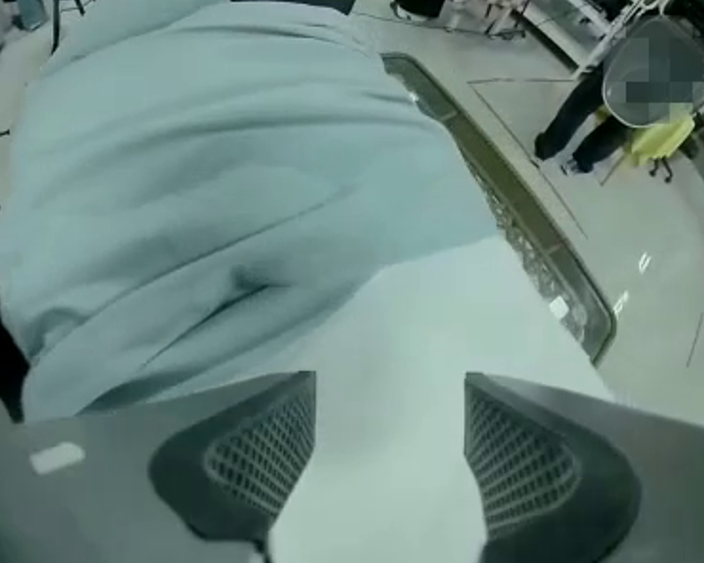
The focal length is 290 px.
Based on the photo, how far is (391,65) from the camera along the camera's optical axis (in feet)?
1.403

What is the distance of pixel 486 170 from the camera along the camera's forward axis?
0.397 m

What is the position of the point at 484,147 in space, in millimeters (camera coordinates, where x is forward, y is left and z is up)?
(404, -216, 218)

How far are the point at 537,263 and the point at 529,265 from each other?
0.60 inches

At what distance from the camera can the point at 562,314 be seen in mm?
340

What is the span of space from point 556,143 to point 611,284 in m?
0.847

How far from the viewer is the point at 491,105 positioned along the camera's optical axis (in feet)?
4.749

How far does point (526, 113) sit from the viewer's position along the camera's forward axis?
149.9cm

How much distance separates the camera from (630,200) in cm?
147.2

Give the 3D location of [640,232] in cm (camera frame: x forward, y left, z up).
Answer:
(139.3, -198.7, 26.2)

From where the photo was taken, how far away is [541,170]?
1350 millimetres

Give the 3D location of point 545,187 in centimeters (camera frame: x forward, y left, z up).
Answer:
(131.2, -106.8, 49.9)

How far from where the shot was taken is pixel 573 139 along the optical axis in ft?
4.994

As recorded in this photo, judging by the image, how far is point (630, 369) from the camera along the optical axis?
3.557 feet
